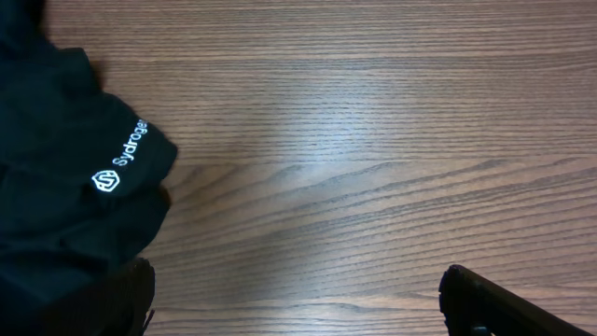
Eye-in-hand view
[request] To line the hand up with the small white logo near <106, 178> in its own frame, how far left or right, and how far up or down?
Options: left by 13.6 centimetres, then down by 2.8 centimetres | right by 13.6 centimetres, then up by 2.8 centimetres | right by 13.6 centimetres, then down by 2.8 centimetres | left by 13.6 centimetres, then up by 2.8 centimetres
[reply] left by 13.6 centimetres, then down by 2.8 centimetres
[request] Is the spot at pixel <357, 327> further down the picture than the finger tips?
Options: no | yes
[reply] yes
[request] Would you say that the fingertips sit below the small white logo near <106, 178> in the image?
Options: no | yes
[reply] yes
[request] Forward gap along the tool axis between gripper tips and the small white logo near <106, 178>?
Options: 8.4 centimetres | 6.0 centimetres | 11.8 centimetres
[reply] 11.8 centimetres
